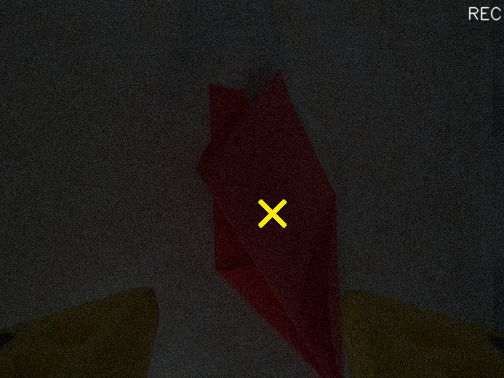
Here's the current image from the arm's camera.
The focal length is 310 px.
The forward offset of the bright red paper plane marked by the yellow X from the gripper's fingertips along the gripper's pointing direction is 8 centimetres.
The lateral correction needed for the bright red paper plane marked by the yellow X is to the right.
